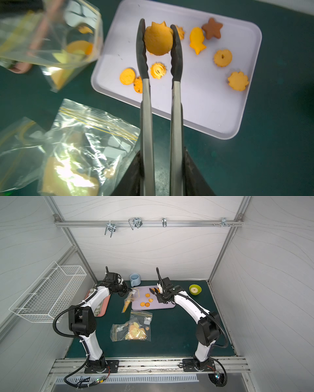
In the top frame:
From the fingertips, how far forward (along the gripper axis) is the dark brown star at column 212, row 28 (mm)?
around 249 millimetres

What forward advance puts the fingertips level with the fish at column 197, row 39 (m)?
around 0.238 metres

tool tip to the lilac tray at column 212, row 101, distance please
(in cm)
around 20.8 centimetres

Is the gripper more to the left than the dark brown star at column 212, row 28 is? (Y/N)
Y

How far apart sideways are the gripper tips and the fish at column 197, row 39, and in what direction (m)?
0.086 metres right

